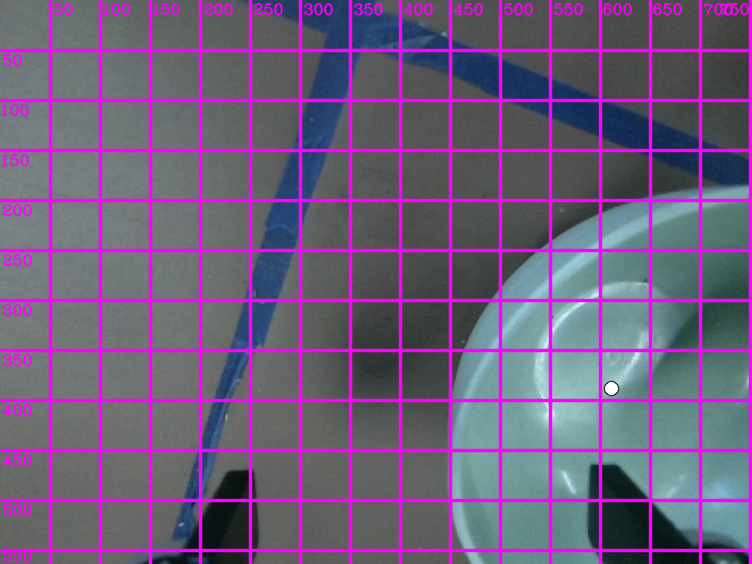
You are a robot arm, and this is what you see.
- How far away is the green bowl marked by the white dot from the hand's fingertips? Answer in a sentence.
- The gap from the gripper tips to the green bowl marked by the white dot is around 7.8 cm.
